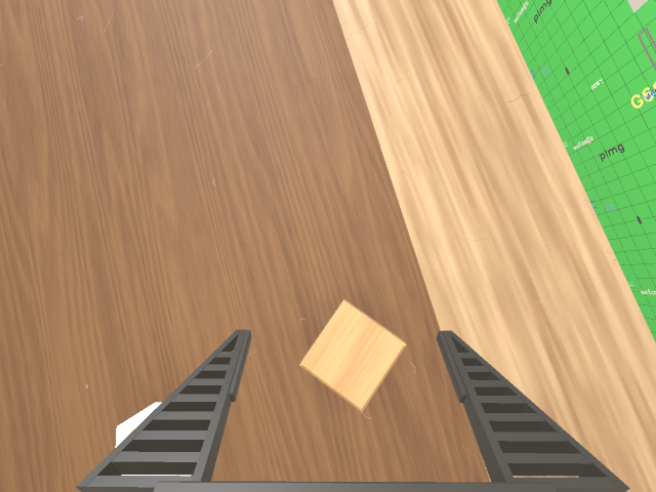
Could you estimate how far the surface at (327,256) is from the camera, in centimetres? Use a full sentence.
Seen from the camera, the surface at (327,256) lies at a depth of 17.5 centimetres.
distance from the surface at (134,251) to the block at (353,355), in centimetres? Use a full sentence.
The distance from the surface at (134,251) to the block at (353,355) is 13.9 centimetres.
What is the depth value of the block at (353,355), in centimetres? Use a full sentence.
Seen from the camera, the block at (353,355) lies at a depth of 14.9 centimetres.
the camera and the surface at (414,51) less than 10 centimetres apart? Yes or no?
no
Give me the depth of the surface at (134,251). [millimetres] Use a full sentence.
The distance from the camera to the surface at (134,251) is 182 millimetres.
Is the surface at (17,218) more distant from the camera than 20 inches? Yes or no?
no
